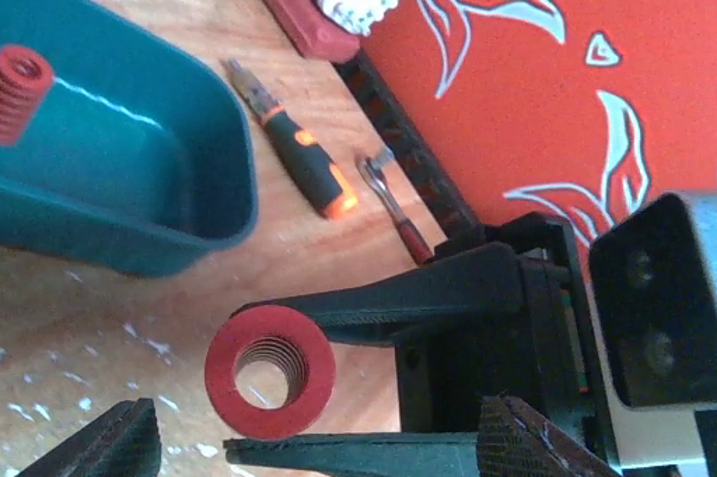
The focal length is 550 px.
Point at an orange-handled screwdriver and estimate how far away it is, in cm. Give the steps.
Location: (305, 160)
Opposite edges: (230, 60), (345, 213)
Span in the image = sqrt((345 - 230)^2 + (213 - 60)^2) = 191 px
Real span ≈ 18.8 cm
Distance from the camera = focal length * real span / span in the image = 550 * 18.8 / 191 = 54.1 cm
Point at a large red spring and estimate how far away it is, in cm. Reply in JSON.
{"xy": [18, 80], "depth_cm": 28.8}
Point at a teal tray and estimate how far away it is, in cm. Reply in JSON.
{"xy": [128, 175], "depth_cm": 37.4}
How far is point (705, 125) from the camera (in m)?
0.593
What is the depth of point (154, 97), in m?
0.400
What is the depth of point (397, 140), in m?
0.753
